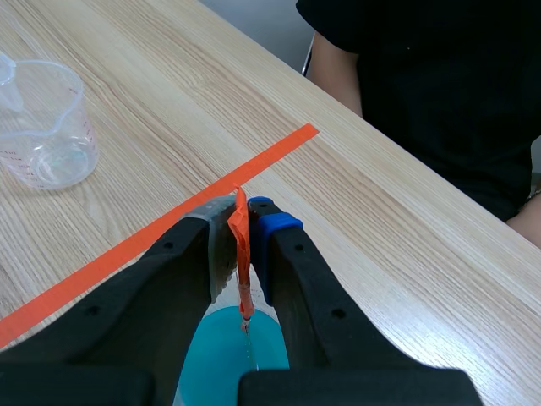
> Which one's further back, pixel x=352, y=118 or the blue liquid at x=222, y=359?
Pixel x=352, y=118 sits farther back.
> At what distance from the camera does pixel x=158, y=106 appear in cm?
Approximately 39 cm.
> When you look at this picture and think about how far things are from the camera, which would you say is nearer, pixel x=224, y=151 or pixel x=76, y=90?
It's pixel x=76, y=90.
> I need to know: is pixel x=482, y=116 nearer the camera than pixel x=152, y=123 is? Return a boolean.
false
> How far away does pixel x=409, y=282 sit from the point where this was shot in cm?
31 cm or so.
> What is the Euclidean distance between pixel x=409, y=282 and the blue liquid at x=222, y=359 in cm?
Straight line: 18 cm.
